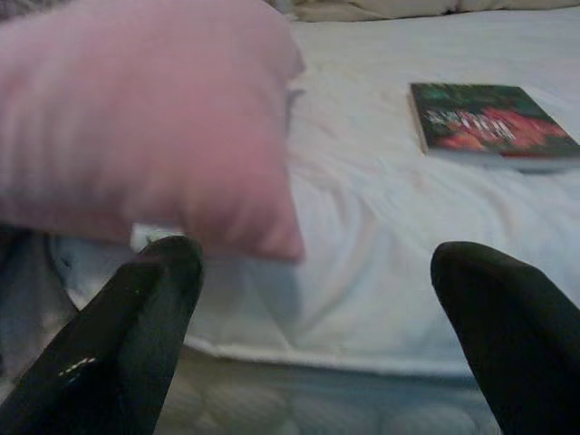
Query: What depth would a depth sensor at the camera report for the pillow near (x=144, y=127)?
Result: roughly 0.210 metres
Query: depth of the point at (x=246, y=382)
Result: roughly 0.285 metres
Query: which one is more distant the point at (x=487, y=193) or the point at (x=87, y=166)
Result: the point at (x=487, y=193)
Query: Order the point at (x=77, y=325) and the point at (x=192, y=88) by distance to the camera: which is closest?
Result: the point at (x=77, y=325)
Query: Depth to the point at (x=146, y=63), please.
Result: roughly 0.225 metres
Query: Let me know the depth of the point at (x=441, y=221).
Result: roughly 0.300 metres
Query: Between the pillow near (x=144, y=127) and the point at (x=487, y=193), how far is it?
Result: roughly 0.279 metres
